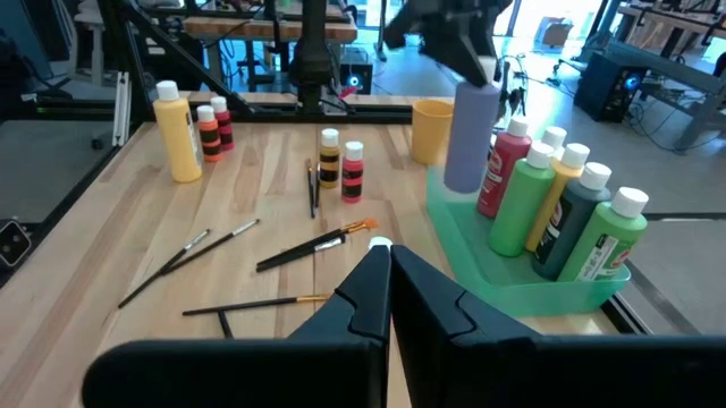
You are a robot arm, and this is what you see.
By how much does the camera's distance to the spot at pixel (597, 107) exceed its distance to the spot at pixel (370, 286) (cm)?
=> Approx. 295 centimetres.
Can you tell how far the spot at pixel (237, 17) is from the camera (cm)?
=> Approx. 163 centimetres.
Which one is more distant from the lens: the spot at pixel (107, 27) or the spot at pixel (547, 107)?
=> The spot at pixel (547, 107).
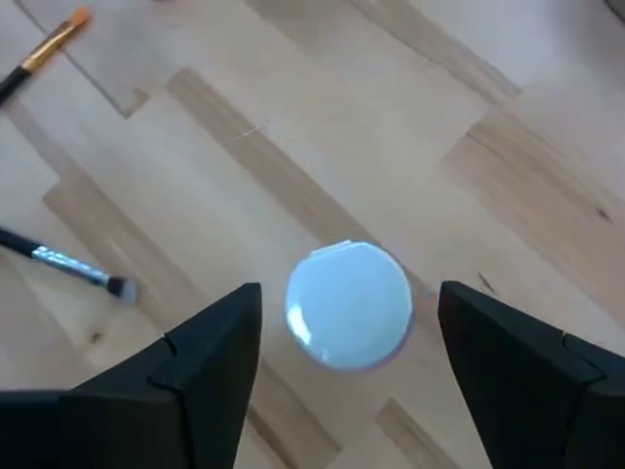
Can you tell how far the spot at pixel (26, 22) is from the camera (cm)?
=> Approx. 23 centimetres.
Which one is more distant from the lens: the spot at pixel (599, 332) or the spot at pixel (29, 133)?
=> The spot at pixel (29, 133).
